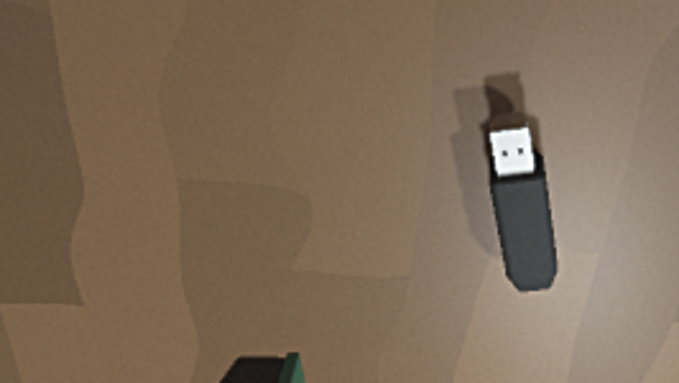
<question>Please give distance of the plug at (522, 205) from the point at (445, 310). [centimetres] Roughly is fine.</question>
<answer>Looks like 5cm.</answer>
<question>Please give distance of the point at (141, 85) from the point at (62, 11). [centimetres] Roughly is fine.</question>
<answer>Looks like 2cm.</answer>
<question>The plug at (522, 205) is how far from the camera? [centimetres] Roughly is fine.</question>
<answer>I'd say 17cm.</answer>
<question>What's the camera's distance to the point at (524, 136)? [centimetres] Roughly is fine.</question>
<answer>It's about 17cm away.</answer>
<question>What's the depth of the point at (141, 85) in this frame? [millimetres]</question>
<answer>185mm from the camera.</answer>
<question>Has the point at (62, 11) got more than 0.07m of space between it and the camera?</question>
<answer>yes</answer>
